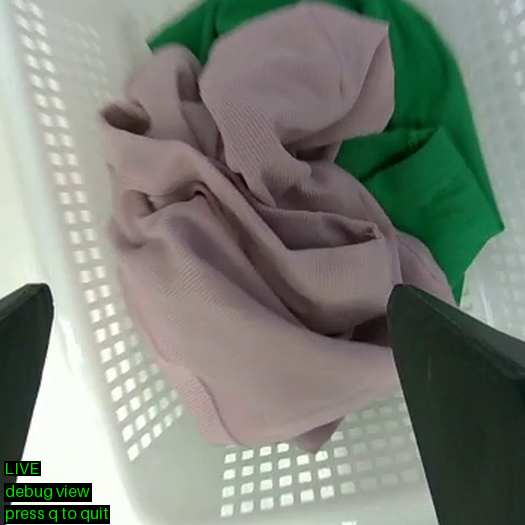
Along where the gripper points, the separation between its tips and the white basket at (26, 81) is 16 cm.
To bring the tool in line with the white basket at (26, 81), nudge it left.
